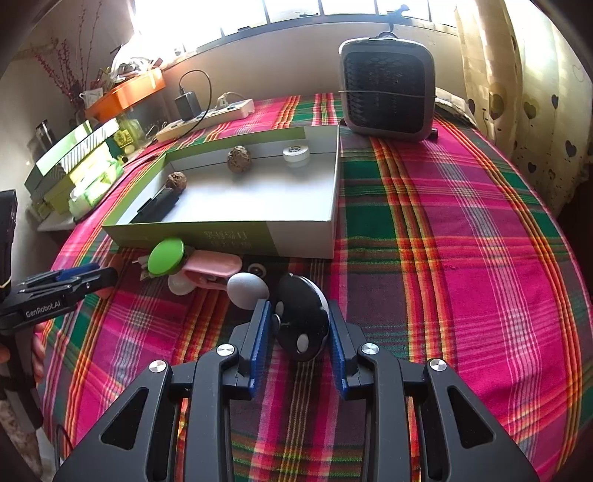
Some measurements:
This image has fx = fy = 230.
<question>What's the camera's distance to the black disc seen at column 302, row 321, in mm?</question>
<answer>99 millimeters or so.</answer>
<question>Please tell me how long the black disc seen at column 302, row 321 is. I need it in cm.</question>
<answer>It's about 4.1 centimeters long.</answer>
